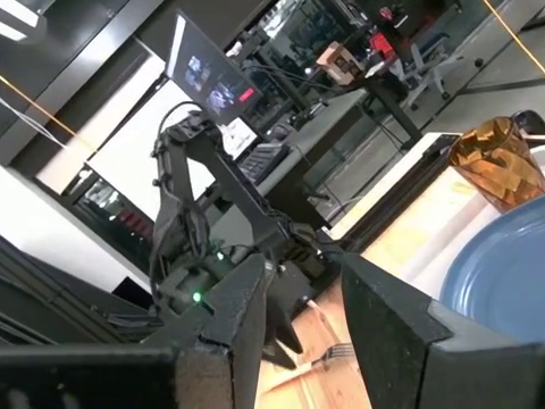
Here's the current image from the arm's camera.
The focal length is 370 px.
- Work out how far the plate located at (536, 280) is from the camera's viewpoint. (in mm) Roughly is fine.
= 398
- Lateral shift needed to align the end effector with the plate located at (536, 280)? (in mm) Roughly is fine. Count left as positive.
= -277
- Quick one: fingertip distance to the amber cup located at (491, 158)? (in mm) Roughly is fine.
= 437
